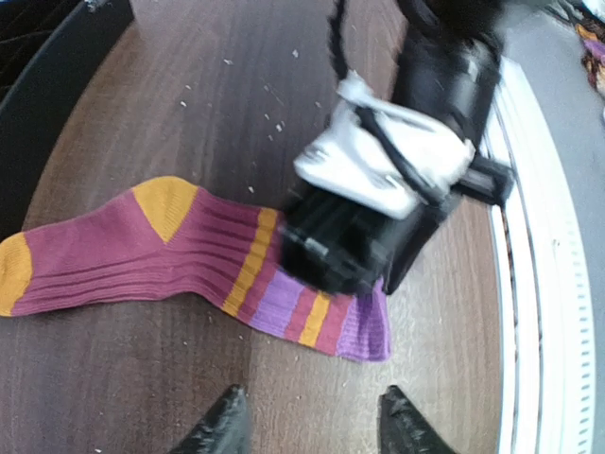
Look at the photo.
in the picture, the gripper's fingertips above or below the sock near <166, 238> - below
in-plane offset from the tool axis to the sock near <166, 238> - 10.1 centimetres left, 0.1 centimetres up
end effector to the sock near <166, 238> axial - 12.1 centimetres
